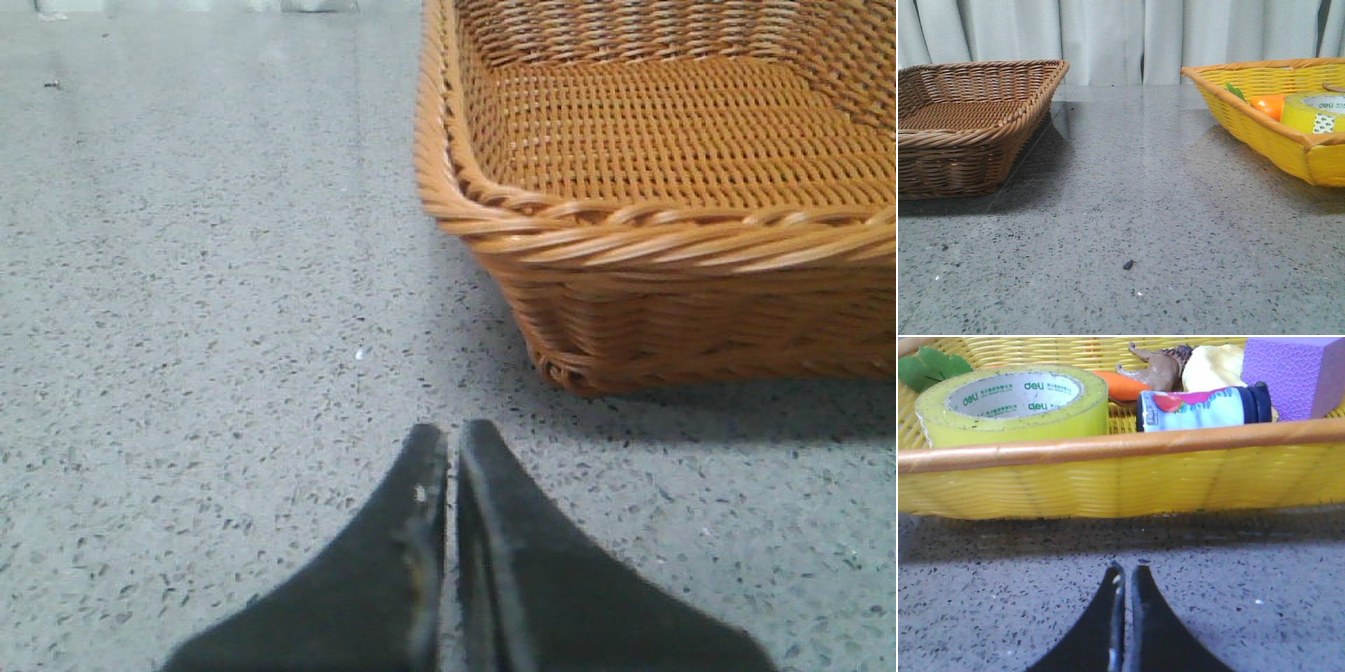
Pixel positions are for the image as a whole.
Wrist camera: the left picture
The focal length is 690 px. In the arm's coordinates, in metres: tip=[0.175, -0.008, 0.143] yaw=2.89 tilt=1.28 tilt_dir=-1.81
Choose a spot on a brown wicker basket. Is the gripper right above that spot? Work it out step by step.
Brown wicker basket: at (660, 238)
Where the gripper would land: (440, 634)
Offset right in the picture ≈ 0.040 m
Offset up in the picture ≈ 0.043 m
Picture right, in the arm's axes = (cos(yaw), sin(yaw)) = (cos(2.89), sin(2.89)) = (-0.969, 0.249)
Picture up, in the arm's axes = (-sin(yaw), cos(yaw)) = (-0.249, -0.969)
Move = offset right × picture right + offset up × picture up = 0.040 × (-0.969, 0.249) + 0.043 × (-0.249, -0.969) = (-0.049, -0.032) m
Target = tip + move = (0.175, -0.008) + (-0.049, -0.032) = (0.126, -0.040) m
Length of the move = √((-0.049)² + (-0.032)²) = 0.059 m
Lined up (within 0.02 m)? 0.059 ≥ 0.02, so no
